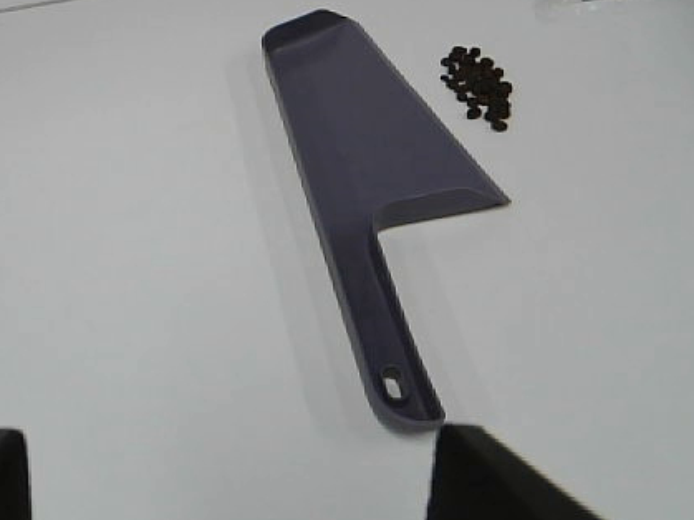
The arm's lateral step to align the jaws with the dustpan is 3.7 inches to the right.
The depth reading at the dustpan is 19.9 inches.
